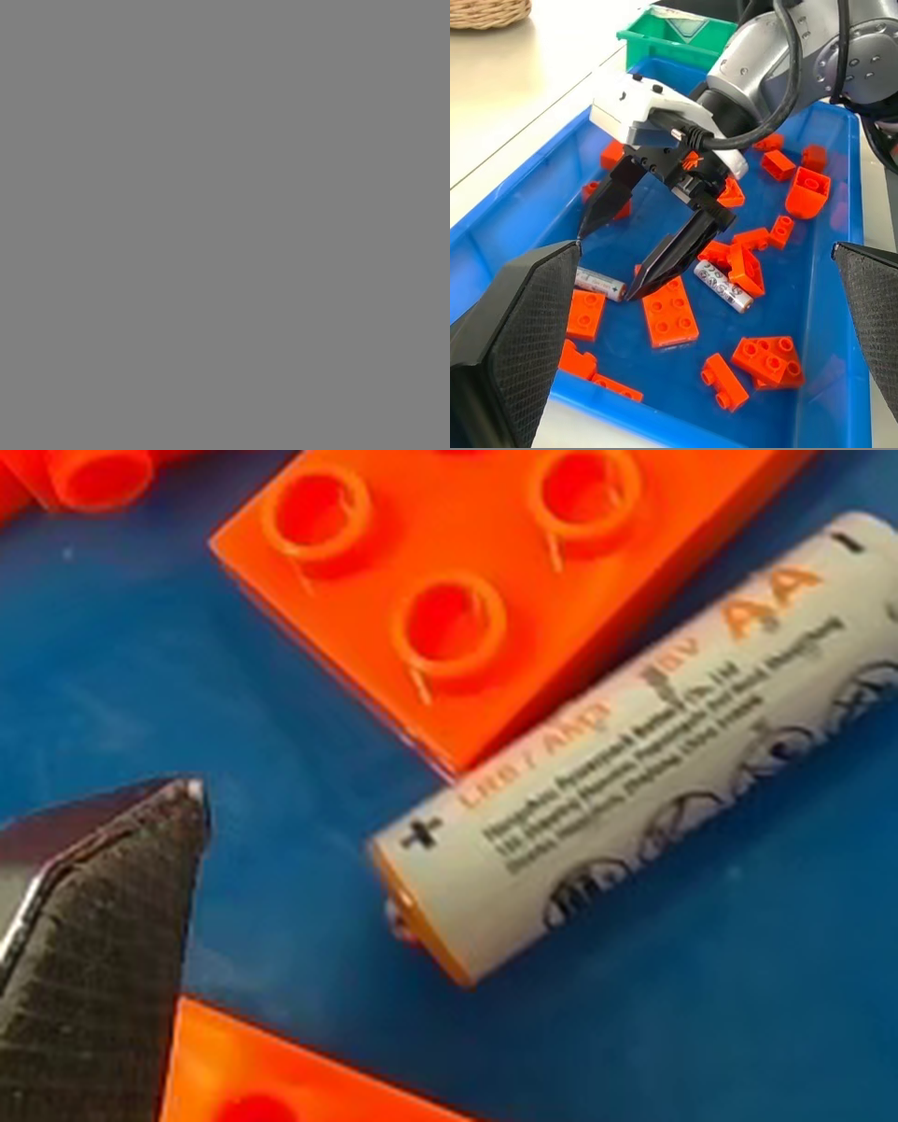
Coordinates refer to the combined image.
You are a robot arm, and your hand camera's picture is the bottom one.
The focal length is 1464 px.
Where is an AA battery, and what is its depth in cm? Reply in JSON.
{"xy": [663, 747], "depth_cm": 11.3}
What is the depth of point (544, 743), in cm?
11.4
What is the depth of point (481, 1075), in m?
0.12
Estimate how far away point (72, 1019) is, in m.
0.07
